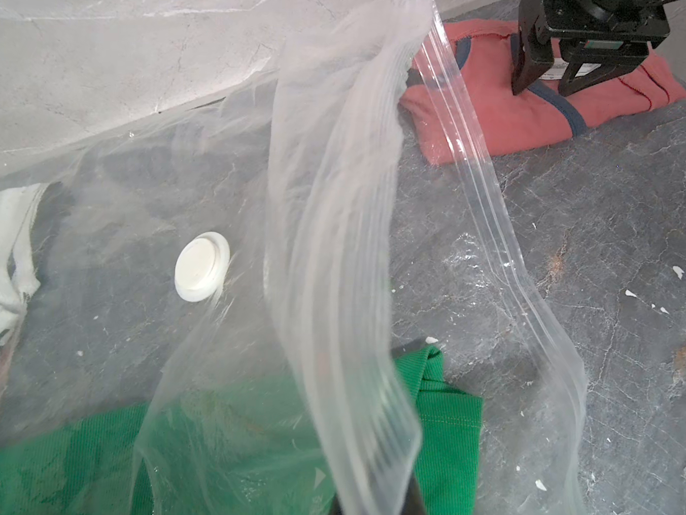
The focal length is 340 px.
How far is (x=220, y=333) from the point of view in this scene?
27.5 cm

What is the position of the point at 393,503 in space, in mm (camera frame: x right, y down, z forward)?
(10, 45, 66)

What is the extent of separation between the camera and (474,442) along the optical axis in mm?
211

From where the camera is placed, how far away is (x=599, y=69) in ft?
0.910

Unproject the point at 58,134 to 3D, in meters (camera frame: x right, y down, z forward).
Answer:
(-0.314, -0.128, 0.412)

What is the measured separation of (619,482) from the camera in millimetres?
195

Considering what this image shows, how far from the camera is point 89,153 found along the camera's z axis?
392 millimetres

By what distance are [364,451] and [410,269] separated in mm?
206

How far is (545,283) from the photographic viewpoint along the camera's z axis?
0.844 ft

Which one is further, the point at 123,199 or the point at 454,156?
the point at 123,199

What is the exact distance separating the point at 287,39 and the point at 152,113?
0.603 feet

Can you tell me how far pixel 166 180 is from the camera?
358mm

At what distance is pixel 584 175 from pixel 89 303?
17.60 inches

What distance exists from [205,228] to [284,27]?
26.0cm

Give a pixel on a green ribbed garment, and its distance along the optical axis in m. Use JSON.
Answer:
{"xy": [207, 477], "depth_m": 0.231}

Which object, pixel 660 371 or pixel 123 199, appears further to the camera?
pixel 123 199

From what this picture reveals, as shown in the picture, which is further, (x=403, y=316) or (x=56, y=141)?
(x=56, y=141)

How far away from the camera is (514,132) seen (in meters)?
0.317
